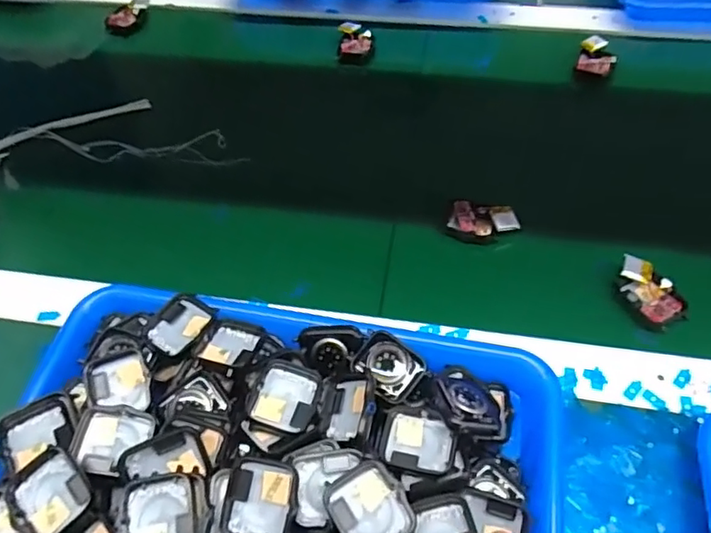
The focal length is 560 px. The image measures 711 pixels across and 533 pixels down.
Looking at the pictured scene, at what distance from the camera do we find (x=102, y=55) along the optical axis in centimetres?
75.2

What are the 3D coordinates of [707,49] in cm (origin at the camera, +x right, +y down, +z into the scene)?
(36.8, -22.7, 58.2)

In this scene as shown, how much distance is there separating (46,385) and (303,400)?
172 millimetres

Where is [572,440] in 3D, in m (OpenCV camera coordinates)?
(0.137, 0.110, 0.352)

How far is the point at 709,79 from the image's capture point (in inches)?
22.62

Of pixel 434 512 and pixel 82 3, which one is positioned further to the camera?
pixel 82 3

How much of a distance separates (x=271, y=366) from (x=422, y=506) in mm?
118

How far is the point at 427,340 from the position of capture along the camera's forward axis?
0.37 m

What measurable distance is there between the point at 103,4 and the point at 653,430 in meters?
0.79

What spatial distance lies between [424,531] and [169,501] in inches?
5.29

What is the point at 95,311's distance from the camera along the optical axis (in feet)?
1.28

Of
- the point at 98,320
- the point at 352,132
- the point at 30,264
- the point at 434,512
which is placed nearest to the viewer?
the point at 434,512

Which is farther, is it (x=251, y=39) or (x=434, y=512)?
(x=251, y=39)

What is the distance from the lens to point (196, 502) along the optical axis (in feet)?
0.93

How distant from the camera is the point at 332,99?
72.9 centimetres

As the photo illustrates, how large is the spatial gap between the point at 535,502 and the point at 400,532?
85 millimetres

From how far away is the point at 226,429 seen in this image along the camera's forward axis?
31.8cm

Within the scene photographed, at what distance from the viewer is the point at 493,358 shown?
0.36 metres

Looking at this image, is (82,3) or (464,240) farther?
(82,3)

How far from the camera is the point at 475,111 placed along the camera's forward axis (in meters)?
0.74

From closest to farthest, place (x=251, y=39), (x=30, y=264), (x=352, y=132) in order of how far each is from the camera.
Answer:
(x=30, y=264) → (x=251, y=39) → (x=352, y=132)

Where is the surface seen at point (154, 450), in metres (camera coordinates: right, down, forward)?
(-0.109, 0.100, 0.302)

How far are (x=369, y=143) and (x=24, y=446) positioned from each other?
1.812 feet
